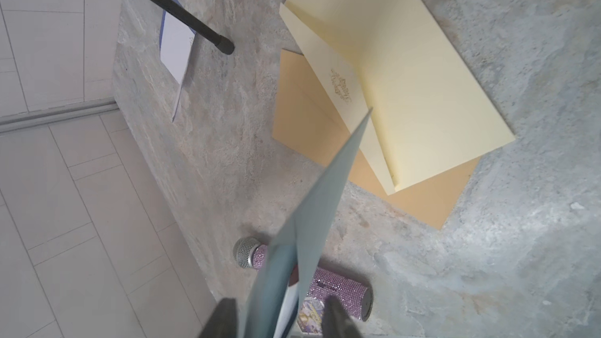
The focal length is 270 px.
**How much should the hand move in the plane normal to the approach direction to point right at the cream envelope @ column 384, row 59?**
9.5 cm to the right / 5.1 cm up

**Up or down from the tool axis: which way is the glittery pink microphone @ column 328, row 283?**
Down

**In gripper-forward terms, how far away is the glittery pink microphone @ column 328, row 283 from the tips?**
17.8 cm

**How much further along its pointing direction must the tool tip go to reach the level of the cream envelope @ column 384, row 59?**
19.2 cm

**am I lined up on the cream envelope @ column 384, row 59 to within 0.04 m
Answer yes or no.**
No

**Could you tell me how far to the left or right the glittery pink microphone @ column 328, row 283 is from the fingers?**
6.4 cm to the right

